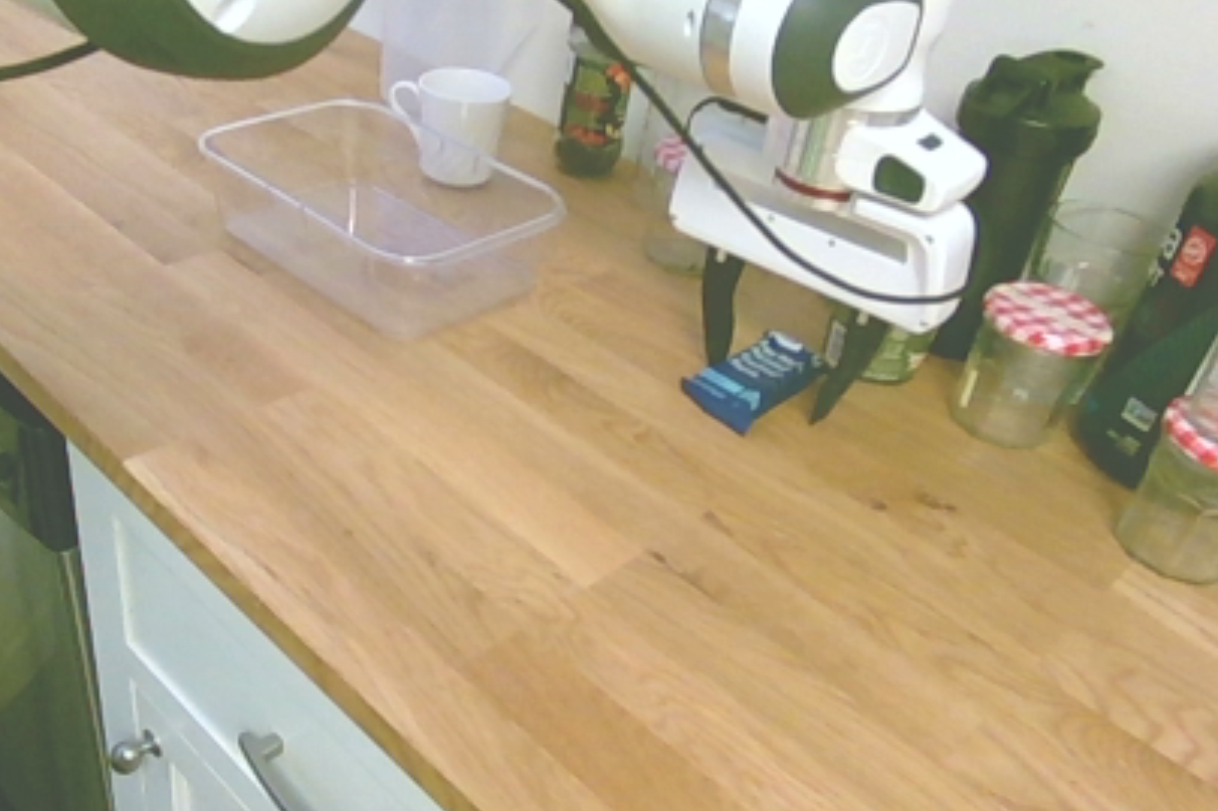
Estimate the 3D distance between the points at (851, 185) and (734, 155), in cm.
9.3
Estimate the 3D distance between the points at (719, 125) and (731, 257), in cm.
8.7
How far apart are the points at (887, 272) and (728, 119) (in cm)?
14.7
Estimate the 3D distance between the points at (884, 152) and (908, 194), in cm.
2.8
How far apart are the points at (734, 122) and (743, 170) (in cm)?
3.4
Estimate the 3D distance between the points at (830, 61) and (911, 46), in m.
0.069
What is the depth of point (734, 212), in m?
0.768
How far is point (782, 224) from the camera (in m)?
0.747
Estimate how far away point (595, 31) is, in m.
0.661
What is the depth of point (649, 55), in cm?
64.3
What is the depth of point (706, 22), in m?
0.598
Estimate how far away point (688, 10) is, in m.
0.604
